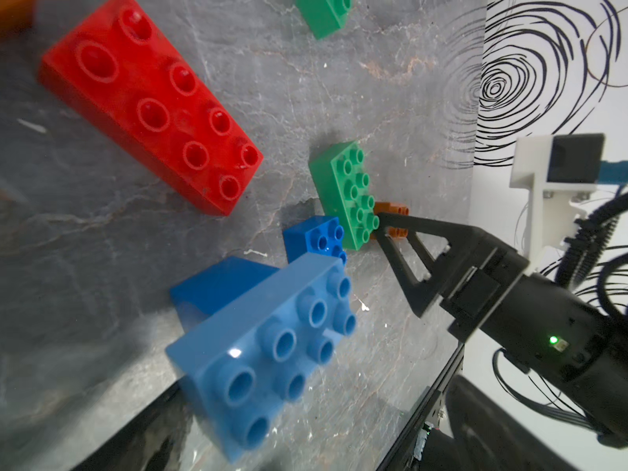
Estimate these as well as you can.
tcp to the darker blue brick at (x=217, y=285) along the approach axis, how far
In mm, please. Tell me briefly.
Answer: 25 mm ahead.
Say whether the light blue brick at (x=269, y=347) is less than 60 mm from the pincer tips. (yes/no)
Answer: Yes
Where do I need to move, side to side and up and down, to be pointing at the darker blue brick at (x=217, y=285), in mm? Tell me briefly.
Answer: That's 41 mm left and 24 mm up.
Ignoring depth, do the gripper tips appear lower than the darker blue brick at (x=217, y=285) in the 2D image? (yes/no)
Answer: Yes.
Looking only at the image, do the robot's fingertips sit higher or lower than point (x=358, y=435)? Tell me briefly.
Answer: The robot's fingertips are higher in the image.
